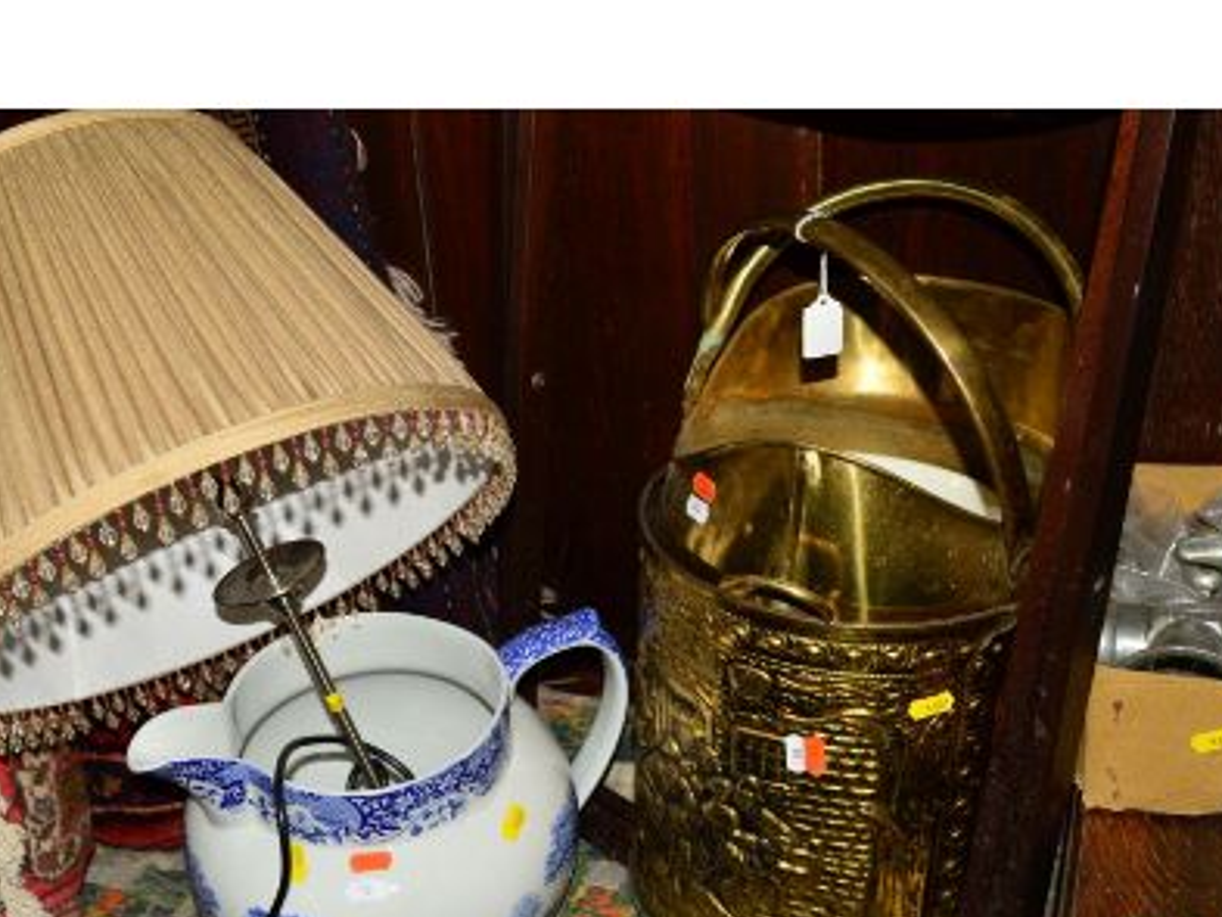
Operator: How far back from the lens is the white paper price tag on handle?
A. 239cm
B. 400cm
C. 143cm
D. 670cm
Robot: C. 143cm
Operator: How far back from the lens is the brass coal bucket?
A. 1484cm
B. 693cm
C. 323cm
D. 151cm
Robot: D. 151cm
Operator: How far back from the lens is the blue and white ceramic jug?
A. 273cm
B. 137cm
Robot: B. 137cm
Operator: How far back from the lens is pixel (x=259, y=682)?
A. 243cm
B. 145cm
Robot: B. 145cm
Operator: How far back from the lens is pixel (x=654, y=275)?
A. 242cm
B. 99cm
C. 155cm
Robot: C. 155cm
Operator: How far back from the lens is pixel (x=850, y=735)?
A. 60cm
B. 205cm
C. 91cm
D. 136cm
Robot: D. 136cm
